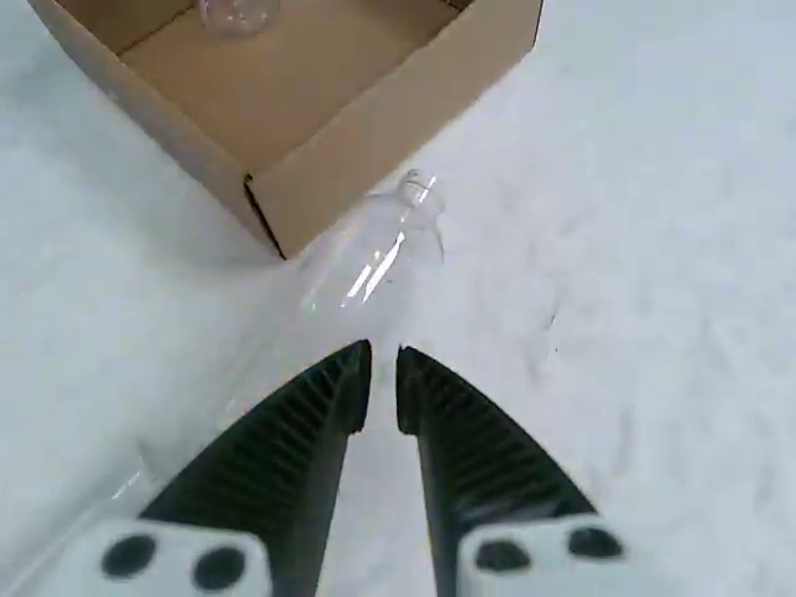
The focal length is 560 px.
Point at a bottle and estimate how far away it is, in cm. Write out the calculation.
Position in the image: (228, 18)
Edges: (202, 18), (275, 18)
Size in pixels = 275 − 202 = 73 px
Real size ≈ 3.5 cm
Depth = focal length × real size ÷ size in pixels = 560 × 3.5 ÷ 73 = 26.8 cm
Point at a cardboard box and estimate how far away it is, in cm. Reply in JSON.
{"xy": [289, 118], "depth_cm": 25.5}
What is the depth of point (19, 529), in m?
0.18
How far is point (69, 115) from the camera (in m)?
0.27
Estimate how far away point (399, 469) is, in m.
0.18
